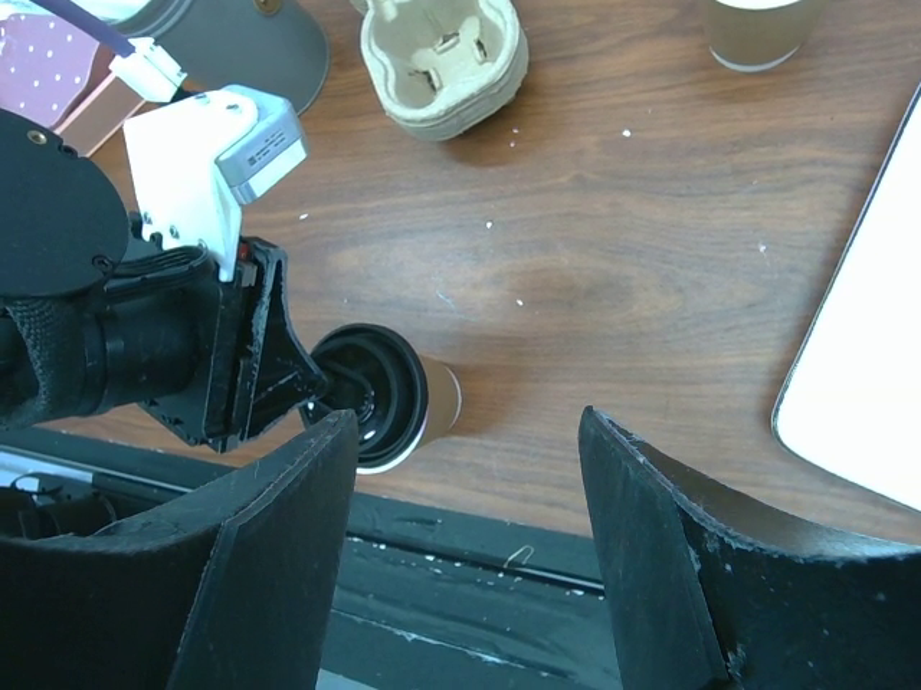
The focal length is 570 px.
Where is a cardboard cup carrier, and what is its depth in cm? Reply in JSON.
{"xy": [439, 58], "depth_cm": 42.1}
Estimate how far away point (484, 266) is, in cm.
43.2
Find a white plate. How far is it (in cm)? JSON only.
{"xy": [864, 360], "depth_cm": 31.7}
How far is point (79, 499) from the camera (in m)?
0.537
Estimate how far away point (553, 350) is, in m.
0.410
